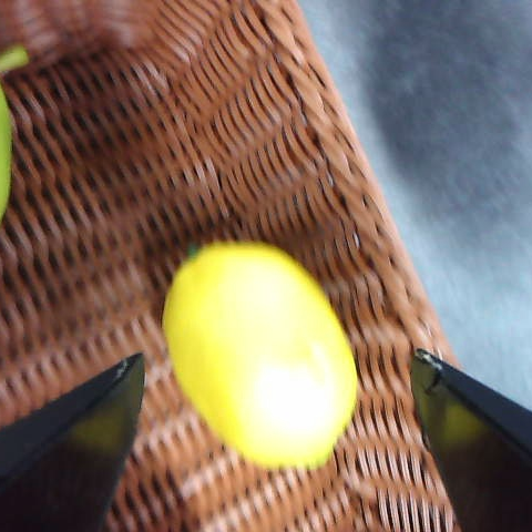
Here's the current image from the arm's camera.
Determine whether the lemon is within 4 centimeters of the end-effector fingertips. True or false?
true

